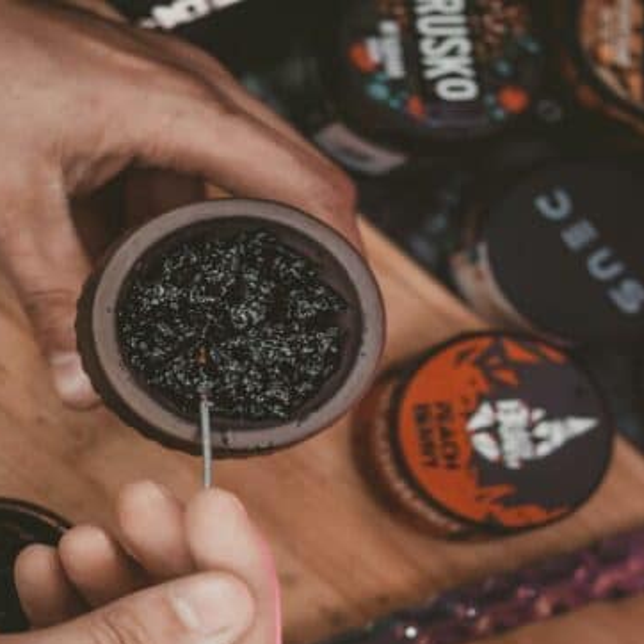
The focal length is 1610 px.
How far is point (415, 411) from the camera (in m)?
0.503
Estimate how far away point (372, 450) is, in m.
0.506
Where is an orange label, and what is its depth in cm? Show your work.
Location: (502, 431)
Endpoints: (397, 402), (607, 461)
Apparent size = sqrt((607 - 397)**2 + (461 - 402)**2) = 218 px
Real size ~ 7.0 cm
Depth = focal length * real size / apparent size = 1610 * 7.0 / 218 = 51.7 cm
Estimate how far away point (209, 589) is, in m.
0.380
